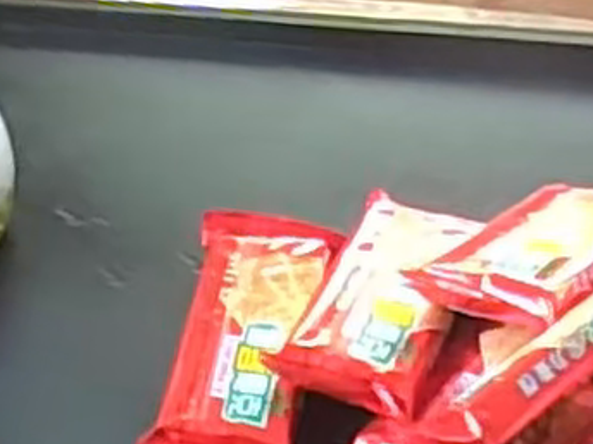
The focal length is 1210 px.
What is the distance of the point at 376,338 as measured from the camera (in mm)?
442

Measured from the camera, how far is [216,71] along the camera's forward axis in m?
0.61

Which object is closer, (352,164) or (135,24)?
(352,164)

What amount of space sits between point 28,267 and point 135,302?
0.175ft

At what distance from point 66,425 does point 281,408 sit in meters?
0.09

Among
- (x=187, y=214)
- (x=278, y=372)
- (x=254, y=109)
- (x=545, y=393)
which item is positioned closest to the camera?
(x=545, y=393)

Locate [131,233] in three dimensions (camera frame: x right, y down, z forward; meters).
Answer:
(-0.073, 0.005, 0.533)

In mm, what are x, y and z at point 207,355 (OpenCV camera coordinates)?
(-34, 51, 456)

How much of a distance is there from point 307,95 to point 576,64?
0.13 meters

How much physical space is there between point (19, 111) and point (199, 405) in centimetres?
21.4

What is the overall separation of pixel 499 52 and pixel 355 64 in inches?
2.76

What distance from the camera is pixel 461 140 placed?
566 millimetres

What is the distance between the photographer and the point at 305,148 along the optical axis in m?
0.57

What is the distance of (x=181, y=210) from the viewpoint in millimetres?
539

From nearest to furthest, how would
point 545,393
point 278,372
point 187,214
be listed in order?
point 545,393, point 278,372, point 187,214

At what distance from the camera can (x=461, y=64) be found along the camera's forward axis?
607 mm

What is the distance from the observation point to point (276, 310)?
1.545 ft

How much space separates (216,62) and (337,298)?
8.02 inches

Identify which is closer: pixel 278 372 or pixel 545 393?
pixel 545 393

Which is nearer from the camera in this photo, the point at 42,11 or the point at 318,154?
the point at 318,154

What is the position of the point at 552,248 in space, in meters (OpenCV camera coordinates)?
(0.092, 0.010, 0.450)

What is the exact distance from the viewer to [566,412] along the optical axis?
17.11 inches

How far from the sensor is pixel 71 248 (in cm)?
52.6
